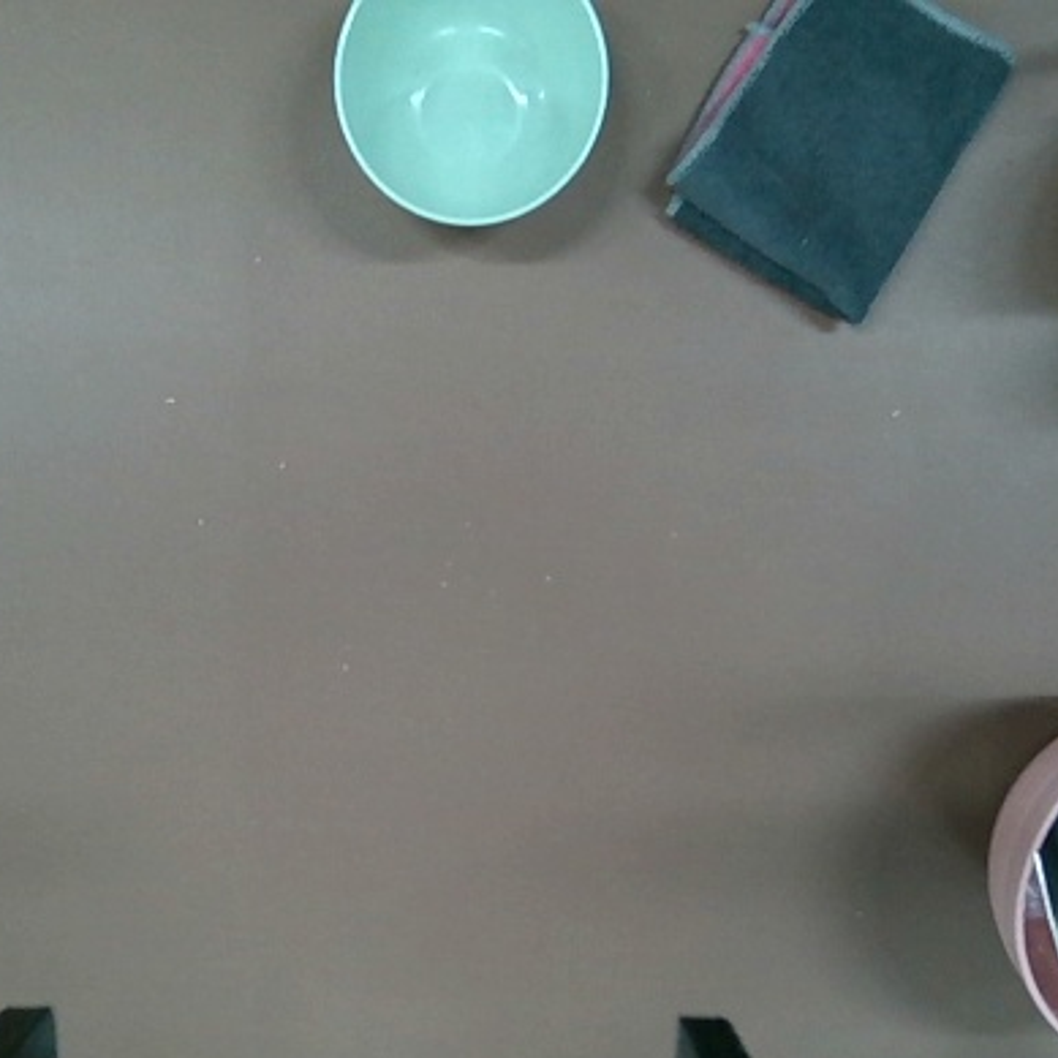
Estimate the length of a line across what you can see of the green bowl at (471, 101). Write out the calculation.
True span ~ 12.2 cm
Edges: (338, 112), (605, 112)
Span in the image = 605 - 338 = 267 px
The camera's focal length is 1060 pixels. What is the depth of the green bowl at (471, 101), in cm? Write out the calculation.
Distance from the camera = focal length * true span / span in the image = 1060 * 12.2 / 267 = 48.4 cm
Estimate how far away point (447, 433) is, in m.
0.543
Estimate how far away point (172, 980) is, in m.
0.608
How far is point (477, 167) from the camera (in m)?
0.506
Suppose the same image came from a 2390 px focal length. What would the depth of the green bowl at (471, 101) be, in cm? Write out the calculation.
Distance from the camera = focal length * true span / span in the image = 2390 * 12.2 / 267 = 109.2 cm
